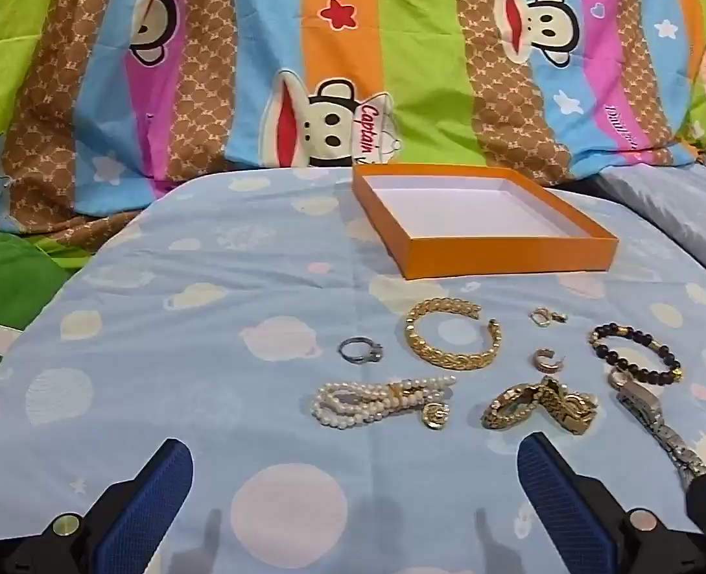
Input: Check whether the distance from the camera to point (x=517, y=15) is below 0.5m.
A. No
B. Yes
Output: A. No
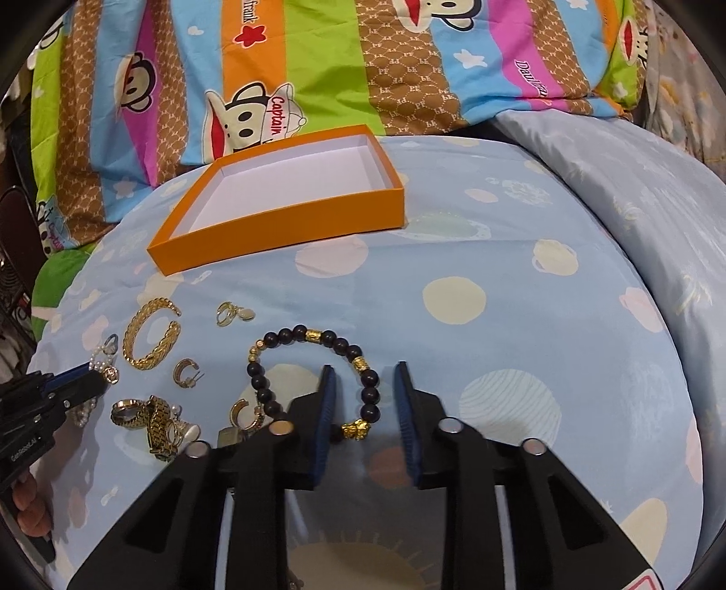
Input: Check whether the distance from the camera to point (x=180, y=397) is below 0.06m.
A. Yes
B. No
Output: B. No
